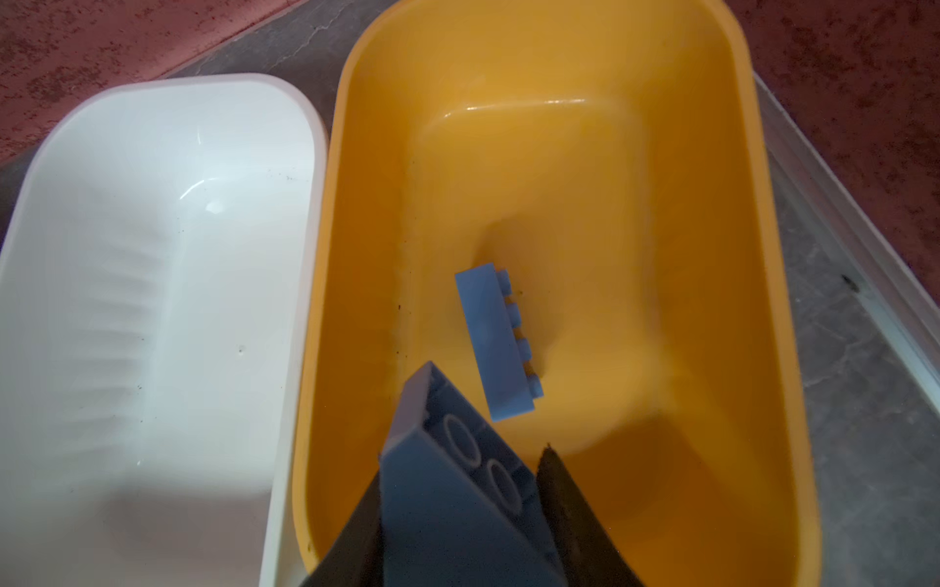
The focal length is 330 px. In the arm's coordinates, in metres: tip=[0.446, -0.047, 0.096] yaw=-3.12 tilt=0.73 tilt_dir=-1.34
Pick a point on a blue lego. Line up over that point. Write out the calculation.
Blue lego: at (510, 388)
Where the gripper would land: (460, 473)
Error right in the picture ~ 0.013 m
Error up in the picture ~ 0.021 m
Picture right, in the arm's axes = (cos(yaw), sin(yaw)) = (cos(-3.12), sin(-3.12)) = (-1.000, -0.022)
Picture up, in the arm's axes = (-sin(yaw), cos(yaw)) = (0.022, -1.000)
Move = error right * picture right + error up * picture up = 0.013 * (-1.000, -0.022) + 0.021 * (0.022, -1.000) = (-0.013, -0.021) m
Target = tip + move = (0.446, -0.047) + (-0.013, -0.021) = (0.433, -0.068) m
Distance to move = sqrt((-0.013)**2 + (-0.021)**2) = 0.025 m
Lined up already (within 0.02 m)? 0.025 >= 0.02, so no
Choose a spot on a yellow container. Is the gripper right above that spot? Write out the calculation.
Yellow container: at (546, 133)
Where the gripper would land: (460, 473)
Error right in the picture ~ 0.038 m
Error up in the picture ~ 0.154 m
Picture right, in the arm's axes = (cos(yaw), sin(yaw)) = (cos(-3.12), sin(-3.12)) = (-1.000, -0.022)
Picture up, in the arm's axes = (-sin(yaw), cos(yaw)) = (0.022, -1.000)
Move = error right * picture right + error up * picture up = 0.038 * (-1.000, -0.022) + 0.154 * (0.022, -1.000) = (-0.035, -0.155) m
Target = tip + move = (0.446, -0.047) + (-0.035, -0.155) = (0.411, -0.202) m
Distance to move = sqrt((-0.035)**2 + (-0.155)**2) = 0.159 m
Lined up (within 0.02 m)? 0.159 >= 0.02, so no
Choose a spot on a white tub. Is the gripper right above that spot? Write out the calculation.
White tub: at (161, 243)
Where the gripper would land: (460, 473)
Error right in the picture ~ -0.209 m
Error up in the picture ~ 0.105 m
Picture right, in the arm's axes = (cos(yaw), sin(yaw)) = (cos(-3.12), sin(-3.12)) = (-1.000, -0.022)
Picture up, in the arm's axes = (-sin(yaw), cos(yaw)) = (0.022, -1.000)
Move = error right * picture right + error up * picture up = -0.209 * (-1.000, -0.022) + 0.105 * (0.022, -1.000) = (0.211, -0.100) m
Target = tip + move = (0.446, -0.047) + (0.211, -0.100) = (0.657, -0.147) m
Distance to move = sqrt(0.211**2 + (-0.100)**2) = 0.233 m
Lined up (within 0.02 m)? 0.233 >= 0.02, so no
